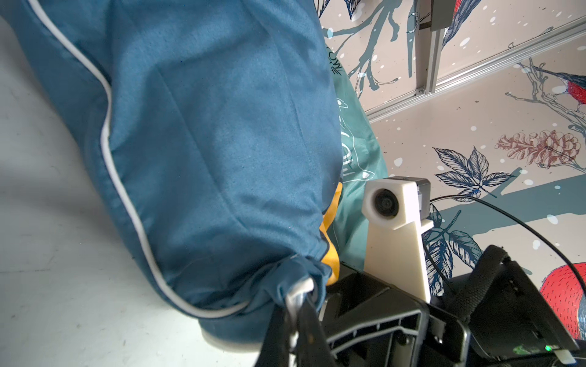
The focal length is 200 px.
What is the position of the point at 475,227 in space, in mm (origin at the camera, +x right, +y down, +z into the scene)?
(571, 139, 635)

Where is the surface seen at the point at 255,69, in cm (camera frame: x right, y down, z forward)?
(-1.9, -5.6, 11.0)

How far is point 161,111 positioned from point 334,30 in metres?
0.63

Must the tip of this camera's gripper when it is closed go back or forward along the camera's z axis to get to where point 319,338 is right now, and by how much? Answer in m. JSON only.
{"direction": "back", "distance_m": 0.030}

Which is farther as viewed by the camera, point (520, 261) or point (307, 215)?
point (520, 261)

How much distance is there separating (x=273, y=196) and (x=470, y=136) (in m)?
0.87

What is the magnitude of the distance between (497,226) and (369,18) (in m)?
0.68

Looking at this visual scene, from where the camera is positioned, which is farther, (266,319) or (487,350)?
(487,350)

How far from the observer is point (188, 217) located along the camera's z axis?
93 mm

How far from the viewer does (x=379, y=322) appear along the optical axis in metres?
0.11

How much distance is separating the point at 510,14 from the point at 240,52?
90.6cm

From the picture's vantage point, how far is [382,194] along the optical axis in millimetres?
144

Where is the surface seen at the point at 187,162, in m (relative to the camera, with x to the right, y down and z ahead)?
(-0.048, -0.008, 0.095)

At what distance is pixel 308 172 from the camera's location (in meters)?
0.13

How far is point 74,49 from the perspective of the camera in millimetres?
100

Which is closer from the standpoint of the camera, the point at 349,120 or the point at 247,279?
the point at 247,279

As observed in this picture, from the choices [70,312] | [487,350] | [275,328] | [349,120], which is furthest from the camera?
[349,120]

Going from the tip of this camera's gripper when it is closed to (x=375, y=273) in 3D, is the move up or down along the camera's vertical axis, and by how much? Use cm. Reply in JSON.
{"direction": "down", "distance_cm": 2.0}

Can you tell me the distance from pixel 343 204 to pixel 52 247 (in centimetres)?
33.9

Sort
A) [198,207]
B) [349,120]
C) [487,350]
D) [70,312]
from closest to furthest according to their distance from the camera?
[198,207] < [70,312] < [487,350] < [349,120]

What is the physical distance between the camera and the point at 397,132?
2.725 feet

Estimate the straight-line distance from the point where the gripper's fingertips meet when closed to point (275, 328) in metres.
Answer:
0.03

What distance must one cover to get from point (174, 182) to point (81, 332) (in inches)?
4.07

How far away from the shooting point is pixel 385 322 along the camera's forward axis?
0.11 meters

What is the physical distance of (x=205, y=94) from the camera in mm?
98

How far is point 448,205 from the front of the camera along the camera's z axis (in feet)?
2.24

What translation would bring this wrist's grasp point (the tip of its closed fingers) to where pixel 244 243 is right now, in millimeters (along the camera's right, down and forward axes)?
(-22, -22, 3)
